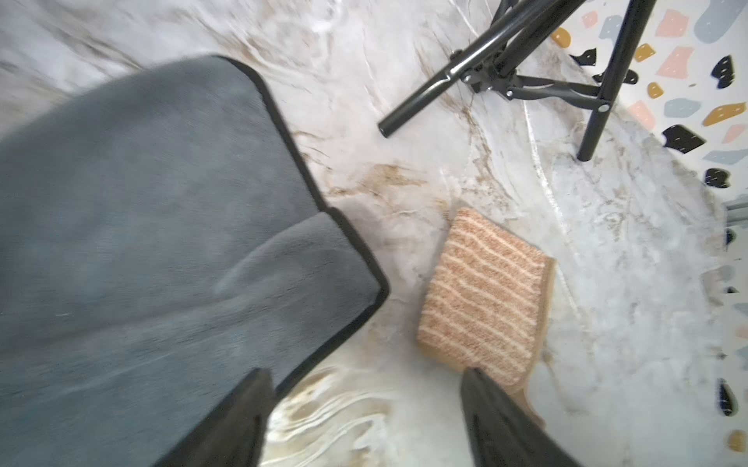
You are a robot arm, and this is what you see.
If a ripple spread out evenly in all directions from the camera, which object would it pass second, the phone tripod located at (526, 82) or the dishcloth located at (141, 221)?
A. the phone tripod
B. the dishcloth

A

Seen from in front of a backlit sign showing this photo, does the phone tripod located at (526, 82) appear to the right or left of the dishcloth located at (141, 221)?
A. left
B. right

B

To move the view from the phone tripod located at (526, 82) over to the dishcloth located at (141, 221), should the frame pan left or right?
A. right
B. left

B

